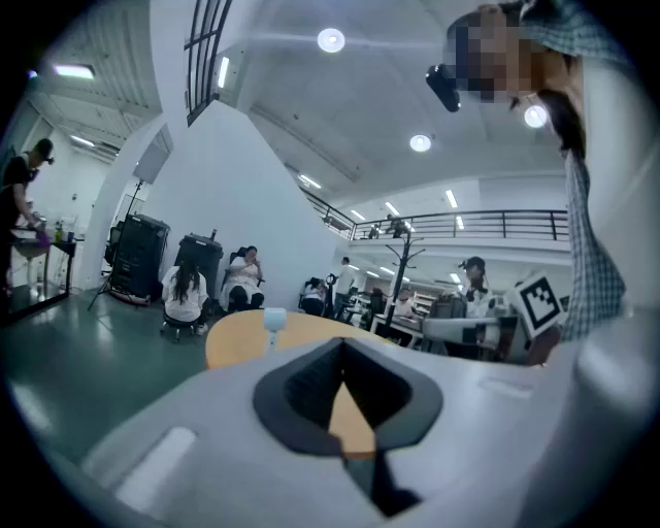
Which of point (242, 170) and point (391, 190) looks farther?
point (391, 190)

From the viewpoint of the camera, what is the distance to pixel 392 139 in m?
3.263

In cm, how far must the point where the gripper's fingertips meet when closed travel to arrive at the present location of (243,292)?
206.6

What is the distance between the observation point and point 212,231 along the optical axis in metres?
1.734

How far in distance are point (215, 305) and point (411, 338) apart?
2.980 m

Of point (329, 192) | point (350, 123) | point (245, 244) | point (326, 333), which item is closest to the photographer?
point (326, 333)

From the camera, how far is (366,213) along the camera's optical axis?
6.483 meters

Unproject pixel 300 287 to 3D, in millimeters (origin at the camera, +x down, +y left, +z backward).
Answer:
(459, 659, -2962)

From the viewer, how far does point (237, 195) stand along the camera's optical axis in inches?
79.19

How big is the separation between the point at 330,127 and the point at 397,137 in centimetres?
180.9

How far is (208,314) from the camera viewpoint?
61.94 inches

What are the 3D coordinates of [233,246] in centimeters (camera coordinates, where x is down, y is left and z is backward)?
(-25.0, 150.7, -208.0)

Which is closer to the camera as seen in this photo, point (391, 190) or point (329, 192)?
point (391, 190)

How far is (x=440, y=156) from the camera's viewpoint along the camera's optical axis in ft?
10.225

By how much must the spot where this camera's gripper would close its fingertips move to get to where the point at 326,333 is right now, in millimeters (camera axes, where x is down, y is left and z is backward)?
(314, 51, -664)

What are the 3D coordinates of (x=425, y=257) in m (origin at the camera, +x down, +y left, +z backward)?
(-0.146, -2.081, -3.269)

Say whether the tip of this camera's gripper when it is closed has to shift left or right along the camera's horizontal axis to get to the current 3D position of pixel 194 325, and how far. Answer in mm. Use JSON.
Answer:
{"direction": "left", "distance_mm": 1321}

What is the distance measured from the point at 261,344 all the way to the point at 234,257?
79.72 inches

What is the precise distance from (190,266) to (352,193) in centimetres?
525.1

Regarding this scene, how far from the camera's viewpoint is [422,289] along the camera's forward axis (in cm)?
483.4

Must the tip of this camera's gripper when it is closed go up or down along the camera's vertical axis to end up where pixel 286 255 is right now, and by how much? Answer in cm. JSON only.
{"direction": "up", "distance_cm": 20.4}

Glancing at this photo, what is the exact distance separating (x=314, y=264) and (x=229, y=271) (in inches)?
63.54

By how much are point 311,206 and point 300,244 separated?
79.5 cm

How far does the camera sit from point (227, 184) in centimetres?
188.0

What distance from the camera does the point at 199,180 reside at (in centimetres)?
161.1

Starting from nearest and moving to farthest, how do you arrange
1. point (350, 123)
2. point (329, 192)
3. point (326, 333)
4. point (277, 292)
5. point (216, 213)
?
point (326, 333) < point (216, 213) < point (277, 292) < point (350, 123) < point (329, 192)

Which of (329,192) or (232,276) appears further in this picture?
(329,192)
